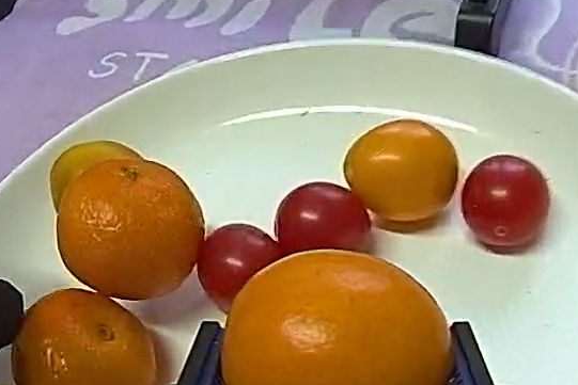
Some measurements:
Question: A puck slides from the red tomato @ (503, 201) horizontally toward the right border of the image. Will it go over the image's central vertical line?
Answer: no

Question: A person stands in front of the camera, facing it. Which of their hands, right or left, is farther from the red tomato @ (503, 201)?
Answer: right

